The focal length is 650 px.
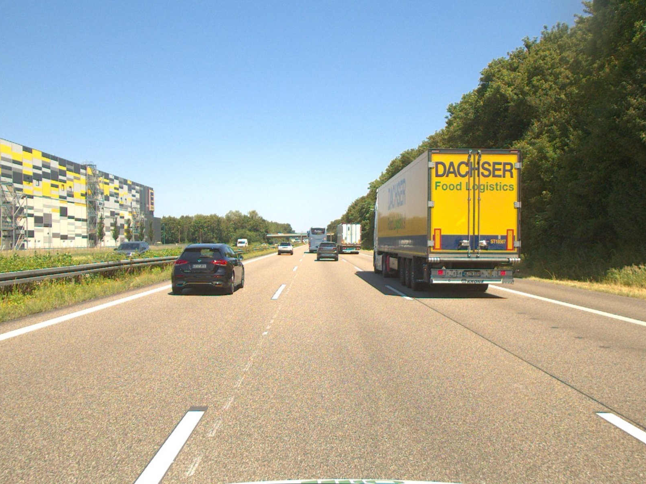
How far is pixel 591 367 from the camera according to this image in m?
8.09

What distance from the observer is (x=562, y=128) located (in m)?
39.1

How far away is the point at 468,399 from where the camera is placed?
6.43 meters

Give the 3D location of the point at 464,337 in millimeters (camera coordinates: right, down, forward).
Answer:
(2290, 1476, 10536)

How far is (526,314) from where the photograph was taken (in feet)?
46.0

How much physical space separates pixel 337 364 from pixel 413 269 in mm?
13726

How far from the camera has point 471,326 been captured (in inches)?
470

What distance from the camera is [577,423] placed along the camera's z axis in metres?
5.57

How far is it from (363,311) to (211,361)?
648 centimetres

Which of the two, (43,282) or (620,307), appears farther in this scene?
(43,282)

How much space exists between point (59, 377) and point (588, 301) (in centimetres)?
1414

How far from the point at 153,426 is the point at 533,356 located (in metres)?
5.48

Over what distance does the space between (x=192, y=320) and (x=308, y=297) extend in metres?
5.63

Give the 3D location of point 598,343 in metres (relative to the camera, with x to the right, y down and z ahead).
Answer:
(4.19, 1.48, 9.95)

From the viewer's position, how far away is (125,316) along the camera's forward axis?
44.0 feet

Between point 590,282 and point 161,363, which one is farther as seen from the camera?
point 590,282

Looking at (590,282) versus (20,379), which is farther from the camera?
(590,282)

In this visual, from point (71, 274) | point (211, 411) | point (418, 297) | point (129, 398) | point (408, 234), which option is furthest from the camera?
point (408, 234)

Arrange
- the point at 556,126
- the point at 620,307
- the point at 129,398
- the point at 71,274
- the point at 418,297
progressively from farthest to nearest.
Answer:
1. the point at 556,126
2. the point at 71,274
3. the point at 418,297
4. the point at 620,307
5. the point at 129,398

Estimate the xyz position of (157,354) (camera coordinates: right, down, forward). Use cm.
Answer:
(-225, 146, 887)

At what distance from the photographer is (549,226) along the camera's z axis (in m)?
37.2

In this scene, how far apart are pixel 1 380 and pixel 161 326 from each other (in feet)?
15.4

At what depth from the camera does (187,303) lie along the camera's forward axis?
16.1 meters
